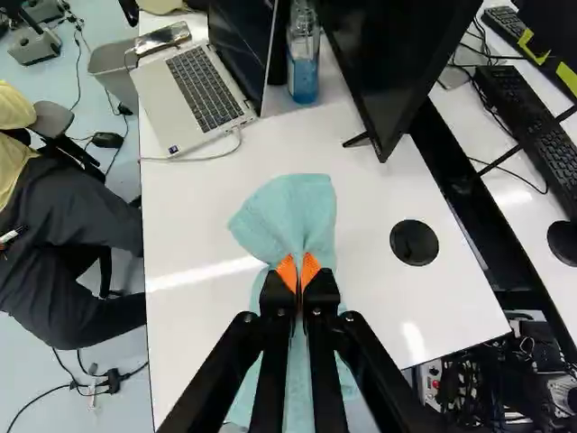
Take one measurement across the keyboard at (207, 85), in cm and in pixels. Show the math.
Actual span: about 9.9 cm
Edges: (185, 97), (221, 78)
Span in the image = sqrt((221 - 185)^2 + (97 - 78)^2) = 41 px
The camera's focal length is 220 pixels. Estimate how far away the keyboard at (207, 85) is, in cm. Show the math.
Depth = focal length * actual span / span in the image = 220 * 9.9 / 41 = 53.1 cm
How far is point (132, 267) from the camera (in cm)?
119.0
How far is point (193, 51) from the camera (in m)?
0.56
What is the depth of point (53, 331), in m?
0.57
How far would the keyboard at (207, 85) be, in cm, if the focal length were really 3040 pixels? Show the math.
Depth = focal length * actual span / span in the image = 3040 * 9.9 / 41 = 734.0 cm
